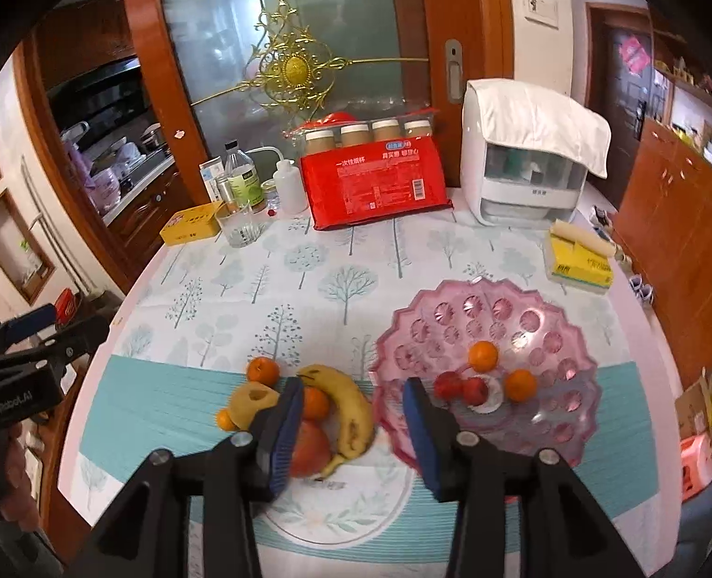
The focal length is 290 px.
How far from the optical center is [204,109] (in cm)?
56.7

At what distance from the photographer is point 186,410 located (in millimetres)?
339

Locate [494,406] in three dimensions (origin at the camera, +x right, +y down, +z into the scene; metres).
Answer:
(0.171, 0.142, 0.299)

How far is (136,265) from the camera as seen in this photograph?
1191mm

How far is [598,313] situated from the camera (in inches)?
14.31

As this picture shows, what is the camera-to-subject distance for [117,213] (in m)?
1.052

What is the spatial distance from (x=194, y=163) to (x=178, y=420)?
0.690 metres

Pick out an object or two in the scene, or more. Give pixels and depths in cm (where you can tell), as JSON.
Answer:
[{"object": "white floral plate", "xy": [332, 511], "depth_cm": 24.3}, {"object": "pink scalloped glass bowl", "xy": [561, 315]}, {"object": "white cloth", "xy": [540, 123], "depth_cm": 34.7}]

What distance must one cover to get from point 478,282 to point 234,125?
2.270 ft

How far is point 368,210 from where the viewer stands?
0.550 m

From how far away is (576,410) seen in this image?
0.755ft

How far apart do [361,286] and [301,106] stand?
47.2 centimetres

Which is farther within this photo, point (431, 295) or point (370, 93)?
point (370, 93)

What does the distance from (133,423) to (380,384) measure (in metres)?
0.413

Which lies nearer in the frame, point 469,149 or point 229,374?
point 229,374

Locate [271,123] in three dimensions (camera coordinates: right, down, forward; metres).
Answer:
(-0.210, -0.425, 0.613)

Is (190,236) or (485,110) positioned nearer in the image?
(485,110)

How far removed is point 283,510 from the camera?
24.5cm
